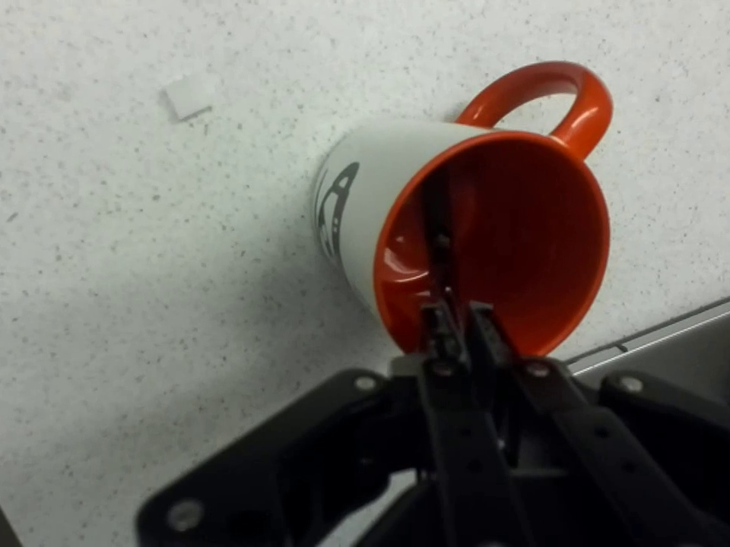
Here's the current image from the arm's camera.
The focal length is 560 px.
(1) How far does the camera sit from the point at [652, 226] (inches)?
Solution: 12.7 in
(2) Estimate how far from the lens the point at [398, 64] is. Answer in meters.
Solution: 0.255 m
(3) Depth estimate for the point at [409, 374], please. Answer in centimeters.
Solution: 13.3 cm
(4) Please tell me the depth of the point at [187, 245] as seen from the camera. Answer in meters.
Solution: 0.242 m
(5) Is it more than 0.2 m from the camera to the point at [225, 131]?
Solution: yes
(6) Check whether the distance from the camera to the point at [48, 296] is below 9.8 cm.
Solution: no
